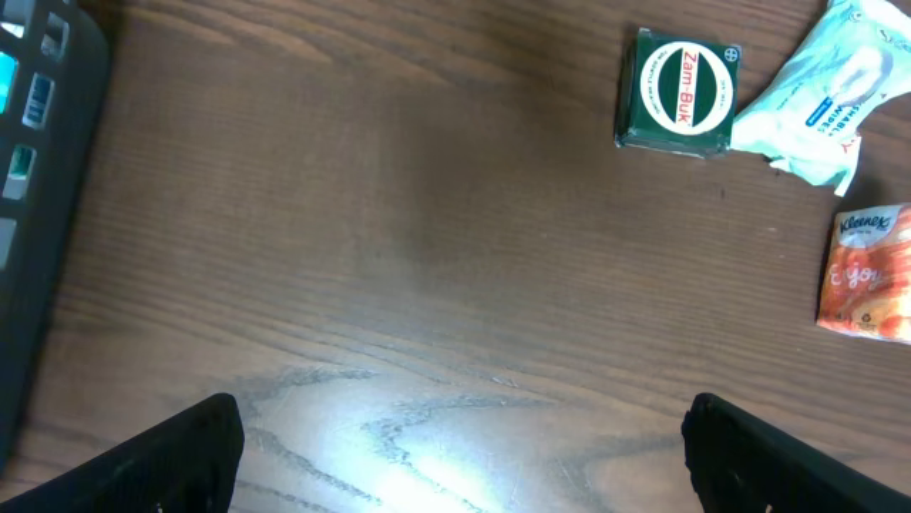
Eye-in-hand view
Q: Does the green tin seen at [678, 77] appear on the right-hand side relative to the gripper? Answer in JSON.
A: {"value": true}
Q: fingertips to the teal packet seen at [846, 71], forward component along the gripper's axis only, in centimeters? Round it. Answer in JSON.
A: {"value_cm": 21}
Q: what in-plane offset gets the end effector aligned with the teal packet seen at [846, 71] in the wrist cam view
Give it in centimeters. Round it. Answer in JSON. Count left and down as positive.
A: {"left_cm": -22, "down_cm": -5}
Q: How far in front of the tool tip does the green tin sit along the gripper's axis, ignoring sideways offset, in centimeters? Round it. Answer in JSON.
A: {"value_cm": 21}
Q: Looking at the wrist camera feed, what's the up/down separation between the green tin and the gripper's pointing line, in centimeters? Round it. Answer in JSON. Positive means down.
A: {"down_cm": -5}
